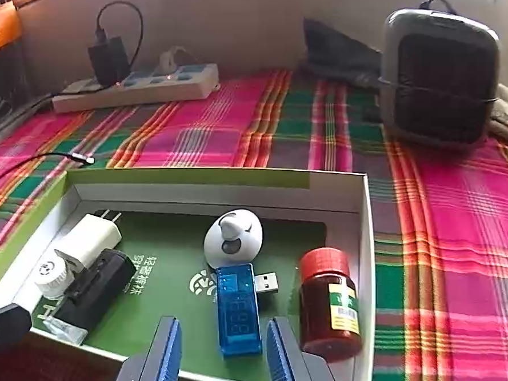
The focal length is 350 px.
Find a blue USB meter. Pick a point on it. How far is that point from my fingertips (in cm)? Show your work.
Where the fingertips would meet: pixel (223, 336), depth ≈ 12.9 cm
Blue USB meter: pixel (237, 303), depth ≈ 18.6 cm
Ahead = object depth − fingertip depth = 18.6 − 12.9 = 5.7 cm
Right of the fingertips ≈ 0.8 cm
Down from the fingertips ≈ -0.2 cm
Straight-line distance = √(ahead² + right² + down²) = √(5.7² + 0.8² + (-0.2)²) = 5.8 cm
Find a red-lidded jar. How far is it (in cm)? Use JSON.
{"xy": [329, 308], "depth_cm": 15.8}
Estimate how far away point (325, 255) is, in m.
0.183
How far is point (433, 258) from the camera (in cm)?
20.6
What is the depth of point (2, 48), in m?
0.480
